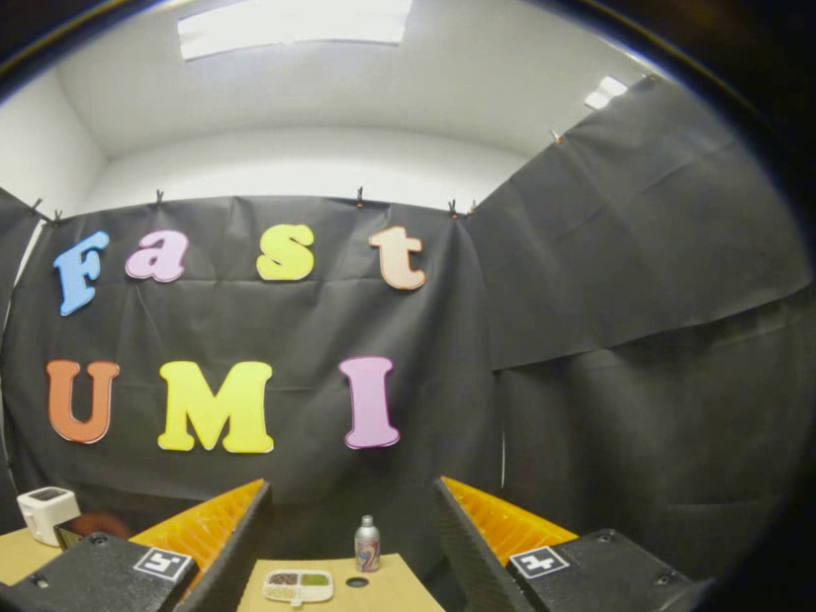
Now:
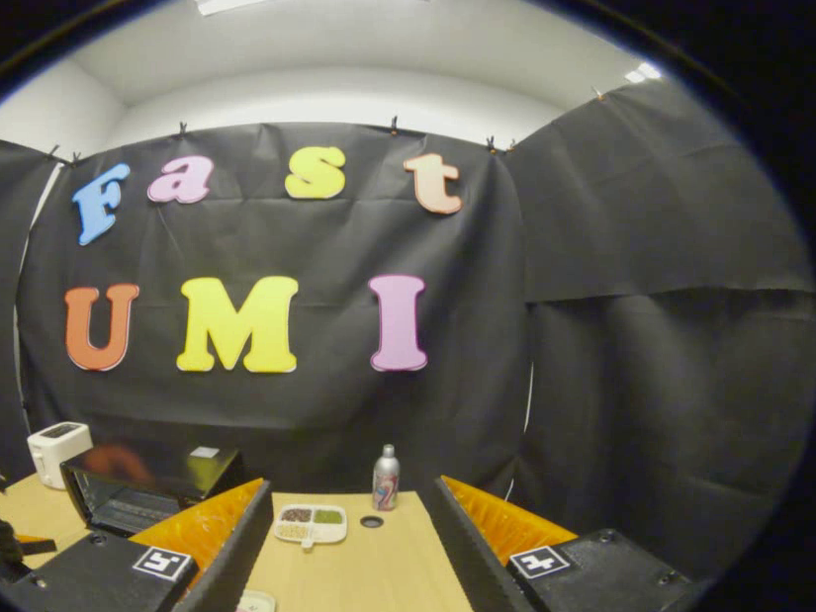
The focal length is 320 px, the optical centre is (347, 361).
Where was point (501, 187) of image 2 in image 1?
[464, 255]
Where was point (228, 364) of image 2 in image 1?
[208, 445]
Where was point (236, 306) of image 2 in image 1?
[214, 391]
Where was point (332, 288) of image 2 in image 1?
[305, 372]
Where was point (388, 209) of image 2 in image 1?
[355, 289]
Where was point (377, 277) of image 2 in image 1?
[347, 359]
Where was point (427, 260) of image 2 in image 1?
[395, 339]
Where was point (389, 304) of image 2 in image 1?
[359, 385]
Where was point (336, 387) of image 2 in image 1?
[313, 465]
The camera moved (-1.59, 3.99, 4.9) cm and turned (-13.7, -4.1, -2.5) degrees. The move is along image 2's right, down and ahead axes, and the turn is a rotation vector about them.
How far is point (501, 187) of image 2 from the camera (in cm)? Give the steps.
Same point in image 1: (464, 255)
Lens distortion: too large to triangulate
Depth by eye: about 105.3 cm
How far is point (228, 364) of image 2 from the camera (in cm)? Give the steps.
Same point in image 1: (208, 445)
Lens distortion: too large to triangulate
Depth by eye: about 95.0 cm
